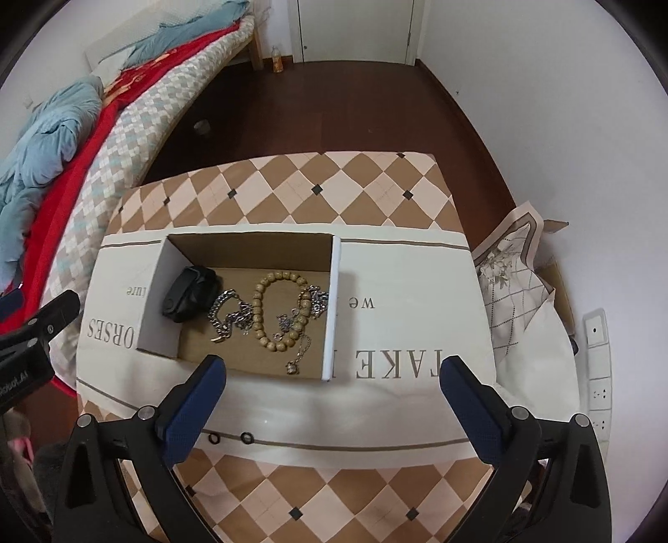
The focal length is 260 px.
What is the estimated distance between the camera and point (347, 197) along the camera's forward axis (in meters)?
0.321

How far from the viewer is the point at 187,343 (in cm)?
24.5

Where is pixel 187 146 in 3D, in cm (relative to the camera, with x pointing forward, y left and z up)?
(106.4, 75.3, 65.5)

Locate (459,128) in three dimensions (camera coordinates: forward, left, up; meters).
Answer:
(1.107, -0.668, 0.770)

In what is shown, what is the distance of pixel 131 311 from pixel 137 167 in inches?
15.86

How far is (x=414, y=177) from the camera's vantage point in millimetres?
338

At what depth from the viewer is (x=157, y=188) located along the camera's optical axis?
34.3 centimetres

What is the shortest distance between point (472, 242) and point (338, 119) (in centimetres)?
83.6

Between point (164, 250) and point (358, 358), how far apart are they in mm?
224

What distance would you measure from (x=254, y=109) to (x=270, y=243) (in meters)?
1.343

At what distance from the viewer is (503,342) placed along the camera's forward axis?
49.3cm

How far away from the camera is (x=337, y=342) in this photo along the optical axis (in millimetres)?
247

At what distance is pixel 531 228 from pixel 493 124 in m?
0.686

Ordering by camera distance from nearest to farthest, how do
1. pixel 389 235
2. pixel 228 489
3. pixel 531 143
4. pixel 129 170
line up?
pixel 228 489 < pixel 389 235 < pixel 129 170 < pixel 531 143

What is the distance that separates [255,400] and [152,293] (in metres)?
0.145

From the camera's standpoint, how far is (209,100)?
128.0 cm

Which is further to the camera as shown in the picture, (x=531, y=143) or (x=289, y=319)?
(x=531, y=143)

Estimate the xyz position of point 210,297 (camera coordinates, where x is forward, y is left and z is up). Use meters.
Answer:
(0.258, 0.134, -0.028)

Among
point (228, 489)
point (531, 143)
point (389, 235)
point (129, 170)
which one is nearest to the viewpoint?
point (228, 489)

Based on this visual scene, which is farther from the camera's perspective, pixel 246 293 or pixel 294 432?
pixel 246 293

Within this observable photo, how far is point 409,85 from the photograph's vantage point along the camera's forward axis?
4.274ft

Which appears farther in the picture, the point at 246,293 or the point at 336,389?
the point at 246,293

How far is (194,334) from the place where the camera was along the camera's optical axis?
0.816 ft
